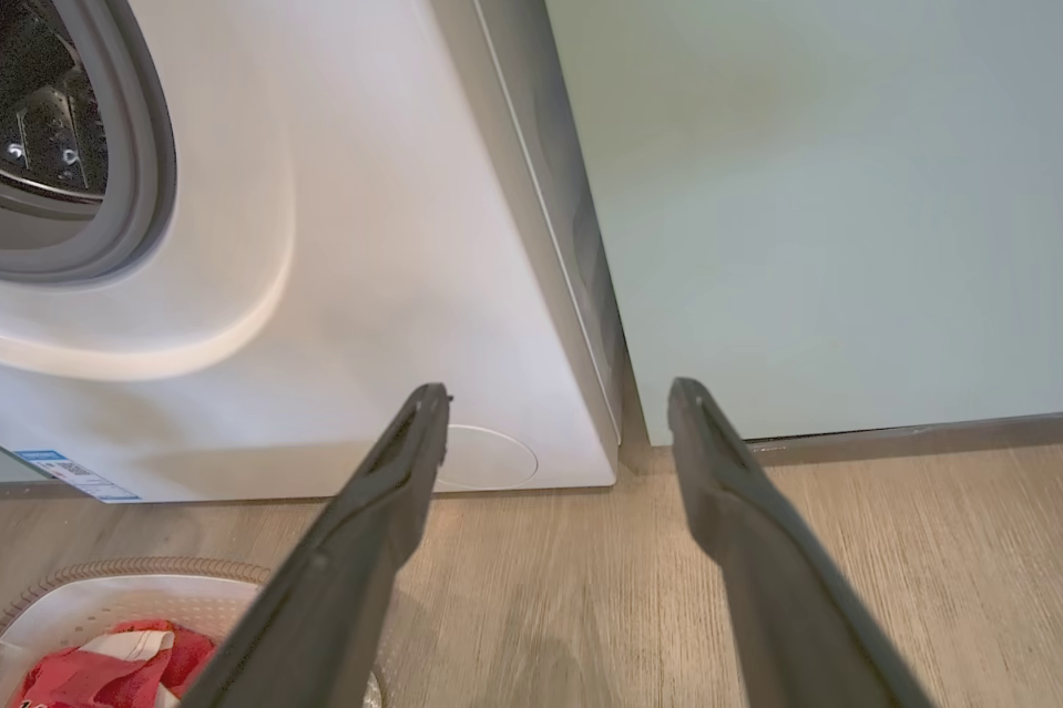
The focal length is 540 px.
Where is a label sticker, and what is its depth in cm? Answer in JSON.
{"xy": [49, 460], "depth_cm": 52.8}
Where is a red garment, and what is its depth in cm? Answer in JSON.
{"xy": [133, 665], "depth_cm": 36.9}
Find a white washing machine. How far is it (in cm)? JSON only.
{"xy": [222, 211], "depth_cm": 29.0}
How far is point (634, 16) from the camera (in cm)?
19.1
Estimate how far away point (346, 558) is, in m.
0.07
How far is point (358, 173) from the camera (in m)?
0.24
